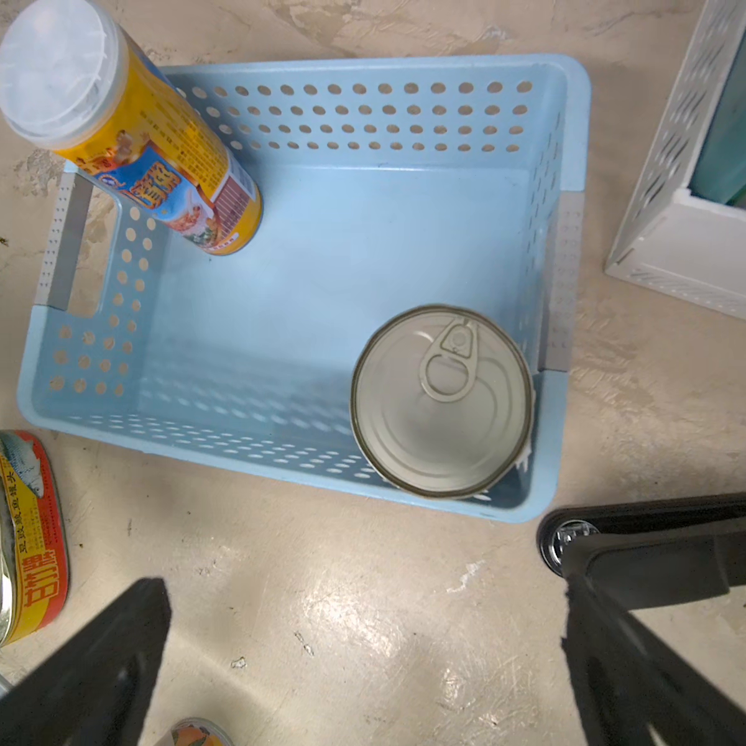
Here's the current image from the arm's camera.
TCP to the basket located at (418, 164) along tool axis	10.5 in
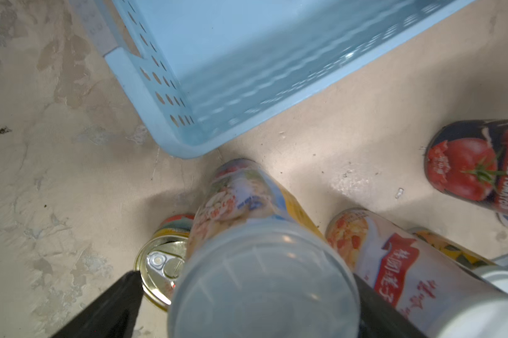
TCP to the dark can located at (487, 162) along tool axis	3.5 in
